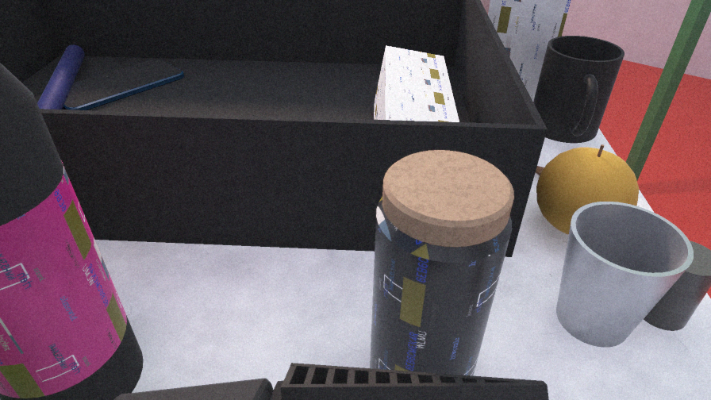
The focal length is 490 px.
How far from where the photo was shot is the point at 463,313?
0.783ft

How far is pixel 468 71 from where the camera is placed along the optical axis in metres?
0.60

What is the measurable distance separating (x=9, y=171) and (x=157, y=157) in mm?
167

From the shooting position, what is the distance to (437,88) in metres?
0.49

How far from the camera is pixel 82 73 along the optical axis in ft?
2.26

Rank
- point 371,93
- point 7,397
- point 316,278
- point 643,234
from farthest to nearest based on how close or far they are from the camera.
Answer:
point 371,93
point 316,278
point 643,234
point 7,397

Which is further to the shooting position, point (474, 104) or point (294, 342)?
point (474, 104)

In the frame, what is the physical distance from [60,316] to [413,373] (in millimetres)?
175

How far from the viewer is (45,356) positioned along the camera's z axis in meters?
0.25

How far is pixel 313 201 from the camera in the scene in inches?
15.08

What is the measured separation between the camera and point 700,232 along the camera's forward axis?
1847 millimetres

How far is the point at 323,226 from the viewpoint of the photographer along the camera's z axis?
1.306ft

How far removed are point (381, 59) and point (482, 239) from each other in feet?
1.81

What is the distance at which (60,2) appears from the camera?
69.2 centimetres

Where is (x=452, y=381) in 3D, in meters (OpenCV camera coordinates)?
(0.040, 0.075, 0.203)

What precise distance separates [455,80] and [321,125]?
1.280ft

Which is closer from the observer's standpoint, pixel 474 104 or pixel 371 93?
pixel 474 104

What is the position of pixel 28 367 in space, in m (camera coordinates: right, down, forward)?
(-0.164, 0.084, 0.248)

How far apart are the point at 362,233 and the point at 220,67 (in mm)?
426

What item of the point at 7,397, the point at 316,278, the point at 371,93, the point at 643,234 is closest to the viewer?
the point at 7,397

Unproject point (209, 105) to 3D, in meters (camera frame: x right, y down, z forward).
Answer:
(-0.182, -0.117, 0.613)

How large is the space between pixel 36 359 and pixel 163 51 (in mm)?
579

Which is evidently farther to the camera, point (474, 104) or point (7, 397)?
point (474, 104)
